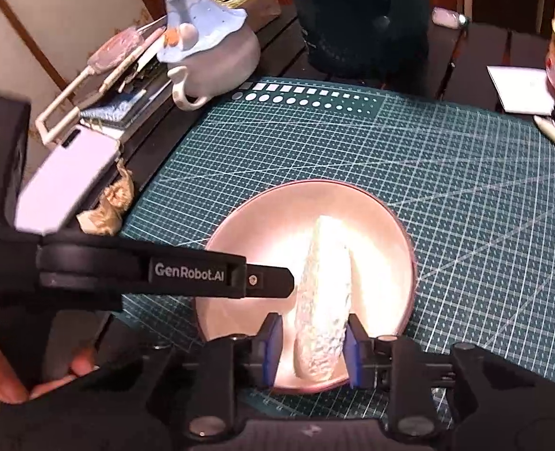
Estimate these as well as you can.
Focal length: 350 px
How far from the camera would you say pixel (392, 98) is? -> 308 millimetres.
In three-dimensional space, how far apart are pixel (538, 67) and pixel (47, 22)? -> 1794 millimetres.
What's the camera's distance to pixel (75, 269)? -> 95 millimetres.
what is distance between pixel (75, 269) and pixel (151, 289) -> 27 millimetres.
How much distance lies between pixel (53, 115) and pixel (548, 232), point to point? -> 1652 millimetres.
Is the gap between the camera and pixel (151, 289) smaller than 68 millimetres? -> Nope.
